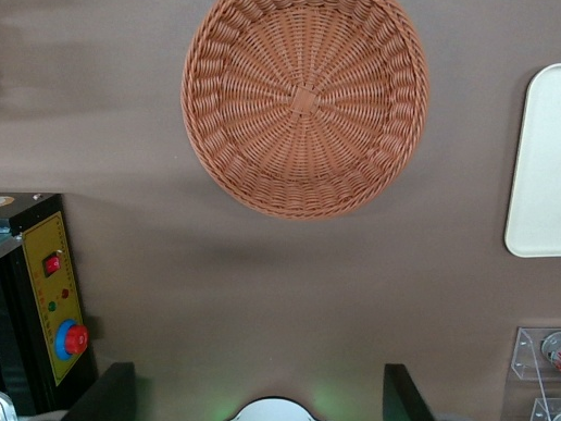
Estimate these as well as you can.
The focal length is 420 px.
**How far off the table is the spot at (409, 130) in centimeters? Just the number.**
4.8

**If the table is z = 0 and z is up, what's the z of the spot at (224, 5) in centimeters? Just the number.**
4.9

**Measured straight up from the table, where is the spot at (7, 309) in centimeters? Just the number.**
13.4

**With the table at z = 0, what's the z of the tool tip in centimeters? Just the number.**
44.2

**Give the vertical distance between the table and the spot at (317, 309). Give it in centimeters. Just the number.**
0.0

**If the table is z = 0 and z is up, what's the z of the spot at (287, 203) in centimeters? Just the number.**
3.8

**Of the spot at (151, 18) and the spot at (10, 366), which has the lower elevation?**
spot at (151, 18)

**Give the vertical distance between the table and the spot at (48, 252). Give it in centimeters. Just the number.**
6.4

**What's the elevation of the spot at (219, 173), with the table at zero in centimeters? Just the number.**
4.8

